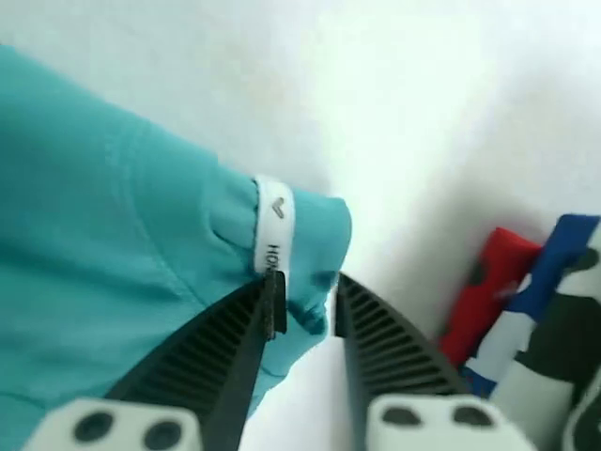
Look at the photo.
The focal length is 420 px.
Along the camera's viewing axis, the small white label at <272, 225> is 12.2 centimetres out.
The spot at pixel <407, 246> is at a depth of 13.5 centimetres.
The estimated distance from the small white label at <272, 225> to the spot at pixel <287, 194> is 1.0 centimetres.
